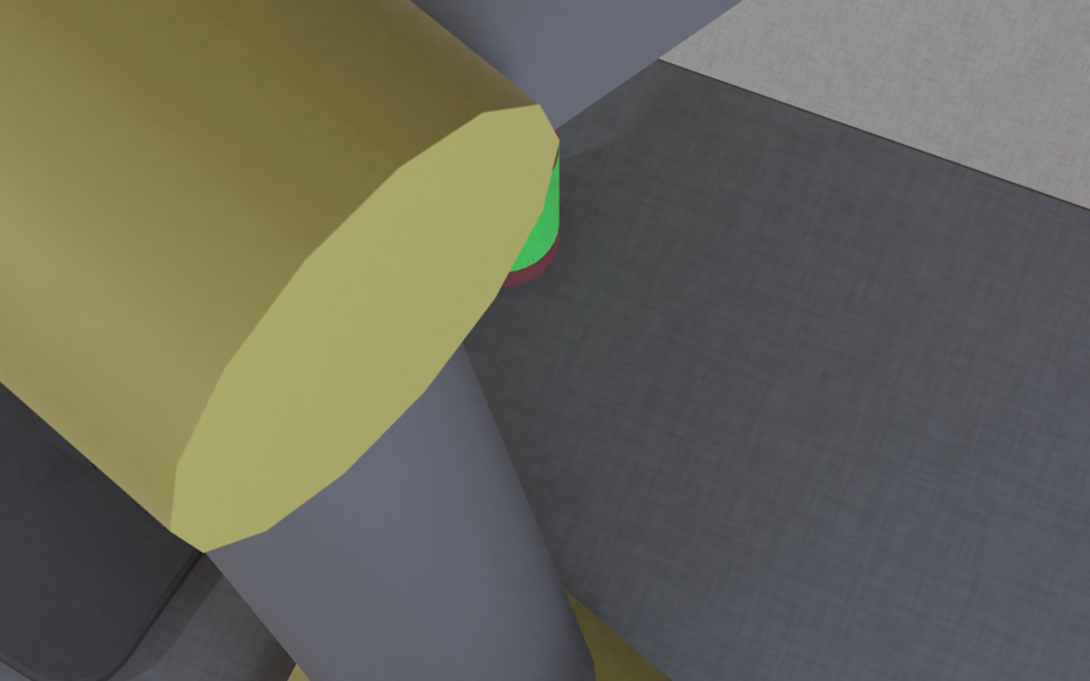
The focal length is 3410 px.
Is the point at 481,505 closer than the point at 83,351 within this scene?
No

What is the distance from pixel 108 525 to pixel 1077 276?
1.322 ft

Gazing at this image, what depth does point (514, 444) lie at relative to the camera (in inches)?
53.44

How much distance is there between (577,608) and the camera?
47.11 inches

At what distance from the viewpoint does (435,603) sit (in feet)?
2.882

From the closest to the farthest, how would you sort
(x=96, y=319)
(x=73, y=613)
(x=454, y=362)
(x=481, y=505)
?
1. (x=96, y=319)
2. (x=454, y=362)
3. (x=481, y=505)
4. (x=73, y=613)

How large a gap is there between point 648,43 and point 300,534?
0.152 metres

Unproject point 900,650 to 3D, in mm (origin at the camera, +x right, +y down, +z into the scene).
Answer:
(138, 120, 1323)

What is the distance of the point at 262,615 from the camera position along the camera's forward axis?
905 mm

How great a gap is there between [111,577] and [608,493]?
198 mm

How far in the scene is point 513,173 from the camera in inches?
25.37

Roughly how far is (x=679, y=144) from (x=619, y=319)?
83mm

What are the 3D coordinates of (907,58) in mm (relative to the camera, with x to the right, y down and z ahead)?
(253, -197, 2377)

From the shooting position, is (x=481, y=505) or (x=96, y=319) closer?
(x=96, y=319)

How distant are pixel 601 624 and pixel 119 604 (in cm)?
22.3

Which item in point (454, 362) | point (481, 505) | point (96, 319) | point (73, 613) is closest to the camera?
point (96, 319)

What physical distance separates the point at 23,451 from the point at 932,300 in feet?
1.212

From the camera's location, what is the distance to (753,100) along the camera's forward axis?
1418 millimetres

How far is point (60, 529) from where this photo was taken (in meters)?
1.333

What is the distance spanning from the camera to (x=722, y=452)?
53.38 inches

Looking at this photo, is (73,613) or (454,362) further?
(73,613)

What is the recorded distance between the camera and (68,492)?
1340mm

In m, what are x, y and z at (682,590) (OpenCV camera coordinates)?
(0.054, 0.098, 1.333)
